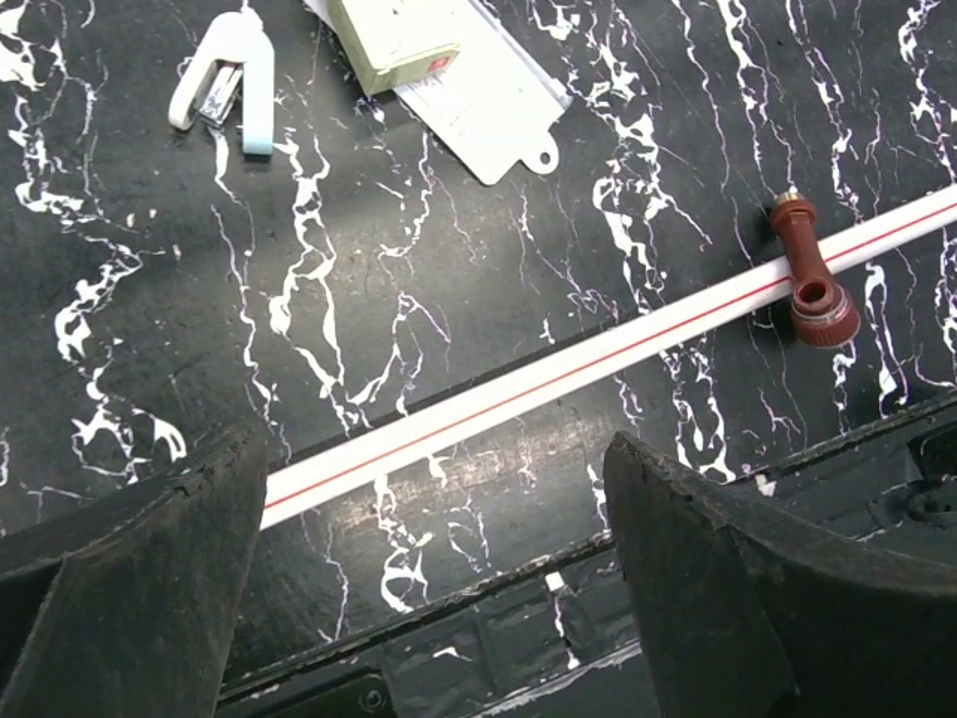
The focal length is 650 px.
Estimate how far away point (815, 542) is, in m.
0.082
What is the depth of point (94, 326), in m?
0.334
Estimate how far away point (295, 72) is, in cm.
36.4
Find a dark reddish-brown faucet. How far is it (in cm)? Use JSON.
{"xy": [826, 317], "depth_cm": 40.3}
